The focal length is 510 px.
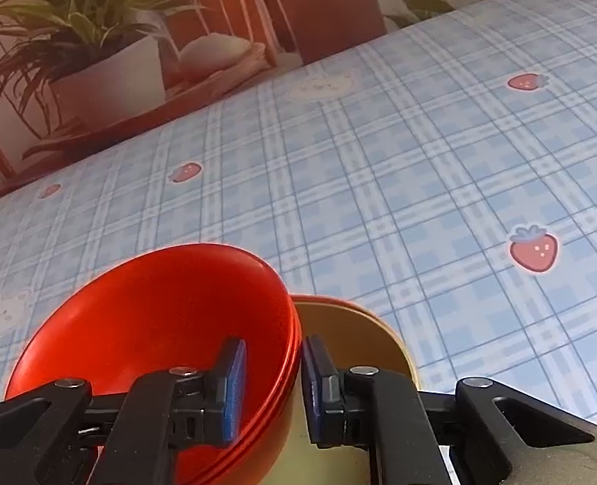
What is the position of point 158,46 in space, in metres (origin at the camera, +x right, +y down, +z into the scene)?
(-0.161, -0.227, 0.560)

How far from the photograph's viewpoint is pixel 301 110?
0.415 m

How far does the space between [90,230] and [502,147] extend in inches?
12.45

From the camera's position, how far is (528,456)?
0.064m

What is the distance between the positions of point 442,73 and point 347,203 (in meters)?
0.153

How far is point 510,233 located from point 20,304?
34.5 cm

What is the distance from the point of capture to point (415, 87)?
14.93 inches

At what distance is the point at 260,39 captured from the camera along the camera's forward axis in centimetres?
58.5

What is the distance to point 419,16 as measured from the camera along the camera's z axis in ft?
1.929

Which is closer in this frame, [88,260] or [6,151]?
[88,260]

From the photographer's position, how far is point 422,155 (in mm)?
320

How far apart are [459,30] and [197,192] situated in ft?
0.903

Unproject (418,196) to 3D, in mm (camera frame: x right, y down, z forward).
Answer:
(69, -26, 294)

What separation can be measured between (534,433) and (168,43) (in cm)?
58.3

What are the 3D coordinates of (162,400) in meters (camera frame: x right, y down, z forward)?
(-0.023, 0.027, 0.084)

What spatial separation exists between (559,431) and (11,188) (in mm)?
737

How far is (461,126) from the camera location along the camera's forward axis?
32.5 cm

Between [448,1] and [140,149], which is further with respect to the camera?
[448,1]

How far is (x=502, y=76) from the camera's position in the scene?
0.351 m

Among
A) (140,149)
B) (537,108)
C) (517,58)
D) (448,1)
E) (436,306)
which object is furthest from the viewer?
(448,1)

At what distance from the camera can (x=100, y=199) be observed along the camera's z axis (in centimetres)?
43.3

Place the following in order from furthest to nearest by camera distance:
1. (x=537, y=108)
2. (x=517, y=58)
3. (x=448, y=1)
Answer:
(x=448, y=1) → (x=517, y=58) → (x=537, y=108)

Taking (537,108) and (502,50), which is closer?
(537,108)
